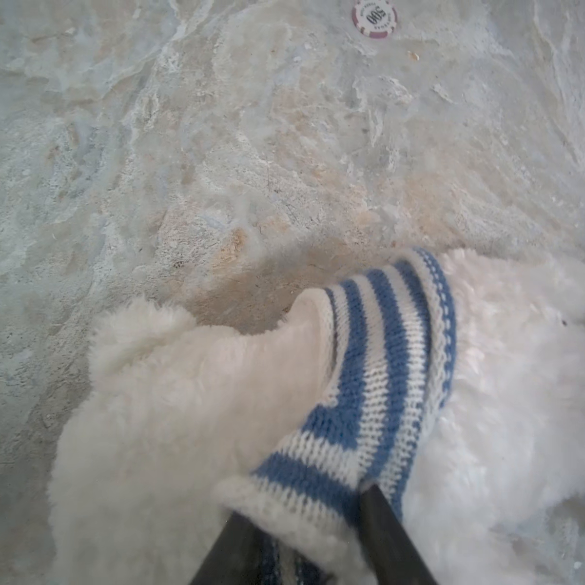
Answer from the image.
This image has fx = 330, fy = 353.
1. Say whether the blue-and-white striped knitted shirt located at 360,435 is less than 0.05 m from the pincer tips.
yep
